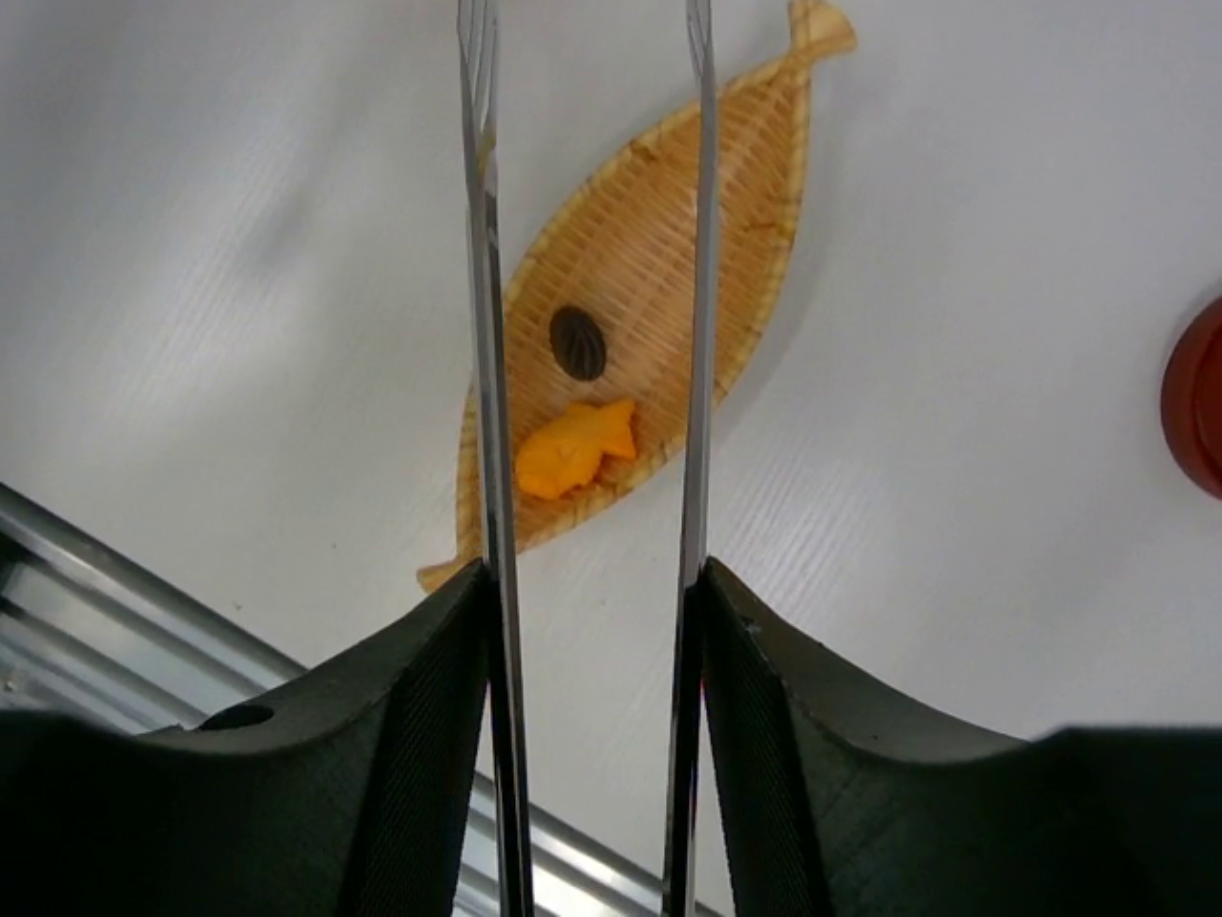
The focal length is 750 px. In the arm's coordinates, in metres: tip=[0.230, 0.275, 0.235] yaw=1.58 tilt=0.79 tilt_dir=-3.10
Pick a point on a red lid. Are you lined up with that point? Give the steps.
Red lid: at (1194, 367)
Going straight down, the gripper lands at: (608, 476)
Offset right in the image ~ 0.268 m
Offset up in the image ~ 0.053 m
Image right, in the arm's axes = (cos(yaw), sin(yaw)) = (cos(1.58), sin(1.58)) = (-0.009, 1.000)
Image up, in the arm's axes = (-sin(yaw), cos(yaw)) = (-1.000, -0.009)
Move = offset right * image right + offset up * image up = 0.268 * (-0.009, 1.000) + 0.053 * (-1.000, -0.009) = (-0.055, 0.268) m
Goal = tip + move = (0.230, 0.275) + (-0.055, 0.268) = (0.175, 0.543) m
Distance to move = sqrt((-0.055)**2 + 0.268**2) = 0.274 m
Lined up (within 0.02 m)? 0.274 >= 0.02, so no
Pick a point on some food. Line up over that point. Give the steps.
Food: at (562, 453)
Going straight down, the gripper lands at: (608, 476)
Offset right in the image ~ -0.021 m
Offset up in the image ~ 0.010 m
Image right, in the arm's axes = (cos(yaw), sin(yaw)) = (cos(1.58), sin(1.58)) = (-0.009, 1.000)
Image up, in the arm's axes = (-sin(yaw), cos(yaw)) = (-1.000, -0.009)
Move = offset right * image right + offset up * image up = -0.021 * (-0.009, 1.000) + 0.010 * (-1.000, -0.009) = (-0.010, -0.021) m
Goal = tip + move = (0.230, 0.275) + (-0.010, -0.021) = (0.220, 0.254) m
Distance to move = sqrt((-0.010)**2 + (-0.021)**2) = 0.023 m
Lined up to begin with (within 0.02 m)? 0.023 >= 0.02, so no
